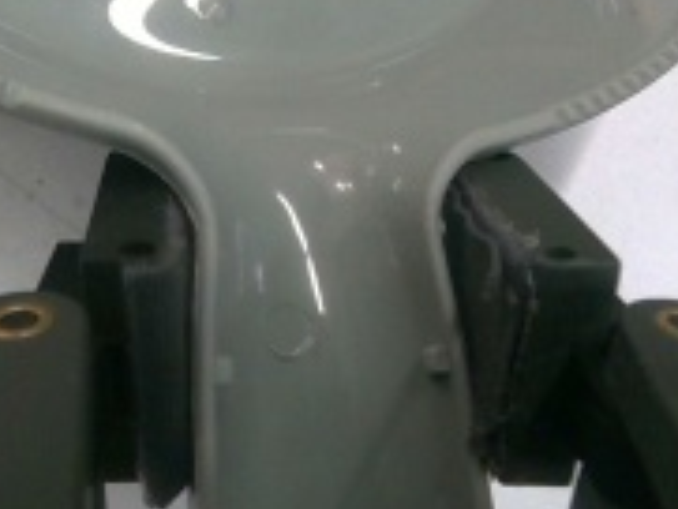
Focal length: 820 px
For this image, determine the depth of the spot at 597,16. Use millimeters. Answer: 126 millimeters.
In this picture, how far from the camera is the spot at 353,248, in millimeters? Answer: 96 millimeters.
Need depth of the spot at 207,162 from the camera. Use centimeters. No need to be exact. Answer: 9 centimeters.
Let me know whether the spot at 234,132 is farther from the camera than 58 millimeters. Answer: Yes.
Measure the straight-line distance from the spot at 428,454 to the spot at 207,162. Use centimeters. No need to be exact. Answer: 4 centimeters.
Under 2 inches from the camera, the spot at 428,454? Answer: No.
